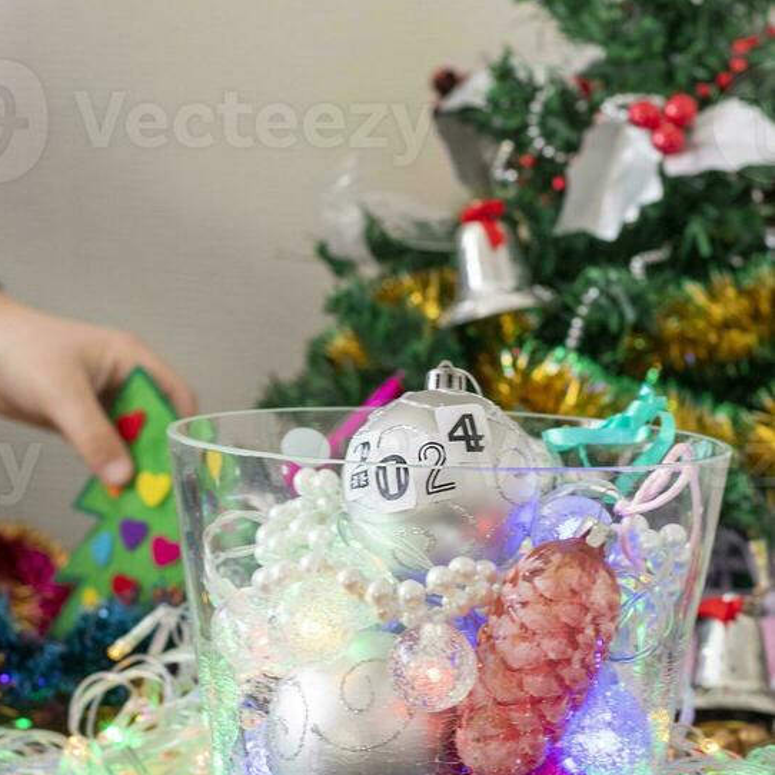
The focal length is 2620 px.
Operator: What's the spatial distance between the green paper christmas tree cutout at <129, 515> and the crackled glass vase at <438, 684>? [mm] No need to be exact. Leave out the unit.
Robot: 523
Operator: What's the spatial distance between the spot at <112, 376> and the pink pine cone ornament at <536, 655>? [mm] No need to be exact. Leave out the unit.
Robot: 615
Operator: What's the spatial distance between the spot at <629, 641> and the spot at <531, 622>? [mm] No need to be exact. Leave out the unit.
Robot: 54
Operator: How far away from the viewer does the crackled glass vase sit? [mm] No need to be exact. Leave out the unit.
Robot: 863
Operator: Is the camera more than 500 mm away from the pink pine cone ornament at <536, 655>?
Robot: Yep.
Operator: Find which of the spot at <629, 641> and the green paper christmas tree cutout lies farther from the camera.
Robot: green paper christmas tree cutout
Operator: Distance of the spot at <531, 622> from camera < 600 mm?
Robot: Nope.
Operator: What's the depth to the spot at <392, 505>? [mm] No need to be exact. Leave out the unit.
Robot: 871
